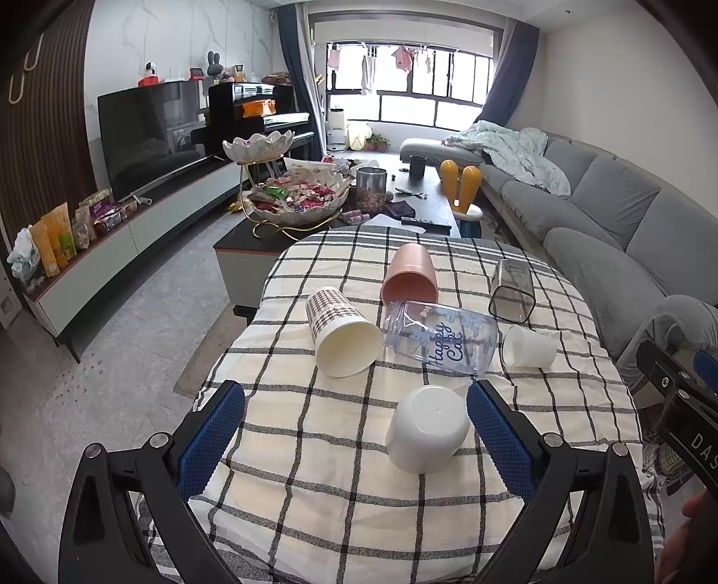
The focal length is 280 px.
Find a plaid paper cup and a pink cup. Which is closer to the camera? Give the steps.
Plaid paper cup: pixel (348, 343), depth ≈ 27.9 cm
Pink cup: pixel (409, 278), depth ≈ 33.8 cm
Comparison: 27.9 < 33.8
Closer to the camera: plaid paper cup
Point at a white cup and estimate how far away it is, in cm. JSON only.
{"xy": [430, 422], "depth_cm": 19.0}
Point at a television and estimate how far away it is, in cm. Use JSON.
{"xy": [151, 161], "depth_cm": 130.7}
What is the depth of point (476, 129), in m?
2.32
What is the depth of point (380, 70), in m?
3.26
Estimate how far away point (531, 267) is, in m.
0.48
